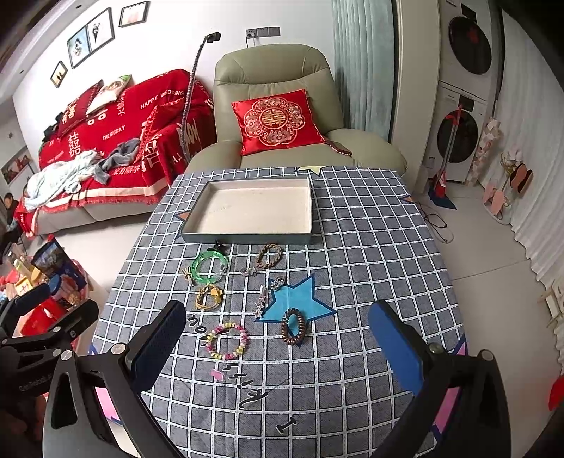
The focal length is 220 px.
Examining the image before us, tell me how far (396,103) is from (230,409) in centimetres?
135.8

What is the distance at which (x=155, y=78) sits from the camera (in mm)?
1147

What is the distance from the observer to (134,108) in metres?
1.23

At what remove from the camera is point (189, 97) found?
74.3 centimetres

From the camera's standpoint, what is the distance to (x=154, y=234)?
0.52m

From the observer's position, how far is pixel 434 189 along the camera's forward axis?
126.8 centimetres

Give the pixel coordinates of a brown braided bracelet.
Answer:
(270, 255)

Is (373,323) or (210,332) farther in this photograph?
(210,332)

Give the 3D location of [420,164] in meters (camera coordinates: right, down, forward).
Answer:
(0.932, -0.494, 1.114)

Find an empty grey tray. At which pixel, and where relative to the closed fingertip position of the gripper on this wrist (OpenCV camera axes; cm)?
[247,238], offset (-6.1, -4.1, 32.2)

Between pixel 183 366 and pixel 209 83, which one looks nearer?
pixel 183 366

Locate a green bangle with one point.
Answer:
(210,266)

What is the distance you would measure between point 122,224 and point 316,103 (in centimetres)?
165.9

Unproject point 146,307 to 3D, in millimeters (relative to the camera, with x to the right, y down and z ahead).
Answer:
(-269, 138, 378)

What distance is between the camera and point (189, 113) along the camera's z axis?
3.949ft

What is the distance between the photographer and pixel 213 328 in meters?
0.34

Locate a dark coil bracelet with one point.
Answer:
(293, 326)

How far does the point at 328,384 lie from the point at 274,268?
0.776 feet

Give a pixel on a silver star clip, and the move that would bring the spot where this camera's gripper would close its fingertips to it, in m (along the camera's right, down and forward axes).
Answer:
(262, 301), offset (-0.026, 0.071, 0.243)

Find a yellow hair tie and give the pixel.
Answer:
(210, 296)

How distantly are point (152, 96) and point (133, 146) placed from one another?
18.97 inches

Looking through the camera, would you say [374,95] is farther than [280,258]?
Yes

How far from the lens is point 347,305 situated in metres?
0.35
